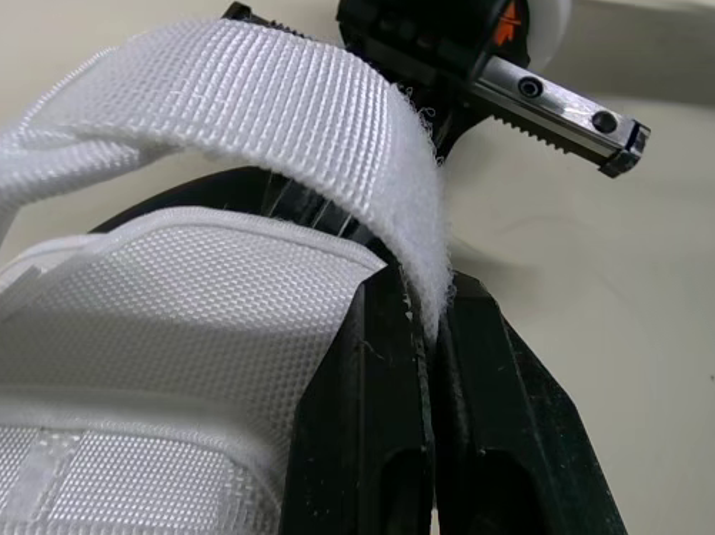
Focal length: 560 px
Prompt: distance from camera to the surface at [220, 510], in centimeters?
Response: Roughly 7.9 cm.

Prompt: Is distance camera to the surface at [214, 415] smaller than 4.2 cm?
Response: No.

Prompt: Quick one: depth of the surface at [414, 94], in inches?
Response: Roughly 5.5 in.

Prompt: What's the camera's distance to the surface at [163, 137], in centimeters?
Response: Roughly 6.5 cm.

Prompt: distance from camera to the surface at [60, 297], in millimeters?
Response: Roughly 110 mm.

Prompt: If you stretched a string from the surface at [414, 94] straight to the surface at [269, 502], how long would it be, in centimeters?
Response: Roughly 10.1 cm.

